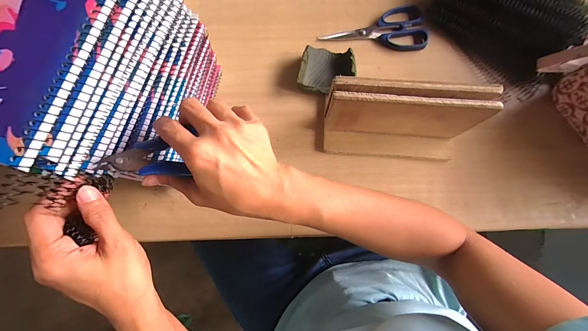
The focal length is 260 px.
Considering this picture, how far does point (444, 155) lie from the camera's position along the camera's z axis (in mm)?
392

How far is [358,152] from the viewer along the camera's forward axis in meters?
0.389

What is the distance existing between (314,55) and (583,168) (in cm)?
46.2

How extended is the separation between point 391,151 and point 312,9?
28.8 cm

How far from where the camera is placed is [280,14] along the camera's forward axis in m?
0.451

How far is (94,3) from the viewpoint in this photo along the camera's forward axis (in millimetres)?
187

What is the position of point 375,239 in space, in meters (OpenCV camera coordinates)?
(0.081, 0.073, 0.256)

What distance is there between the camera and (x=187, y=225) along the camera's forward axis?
1.246 ft

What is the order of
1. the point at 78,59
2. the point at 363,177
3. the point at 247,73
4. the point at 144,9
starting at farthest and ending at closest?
the point at 247,73 → the point at 363,177 → the point at 144,9 → the point at 78,59

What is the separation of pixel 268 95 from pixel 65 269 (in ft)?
1.069

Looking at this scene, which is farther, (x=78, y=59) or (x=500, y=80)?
(x=500, y=80)

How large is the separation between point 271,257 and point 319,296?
134mm

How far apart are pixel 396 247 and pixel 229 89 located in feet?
1.095

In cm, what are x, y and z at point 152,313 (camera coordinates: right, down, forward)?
(-12.5, 13.1, 23.0)

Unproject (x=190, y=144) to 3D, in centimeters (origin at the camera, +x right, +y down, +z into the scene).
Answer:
(-7.9, -1.6, 19.8)

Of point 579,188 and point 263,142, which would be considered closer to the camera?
point 263,142

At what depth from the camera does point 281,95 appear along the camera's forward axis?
42.2cm

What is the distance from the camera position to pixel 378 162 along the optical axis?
0.390 m

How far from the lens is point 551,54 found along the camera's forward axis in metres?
0.400

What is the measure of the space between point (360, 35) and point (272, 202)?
35.5 centimetres

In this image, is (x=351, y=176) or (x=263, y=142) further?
(x=351, y=176)

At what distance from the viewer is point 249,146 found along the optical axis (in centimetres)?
21.9

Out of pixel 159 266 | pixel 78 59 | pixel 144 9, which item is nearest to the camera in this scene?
pixel 78 59
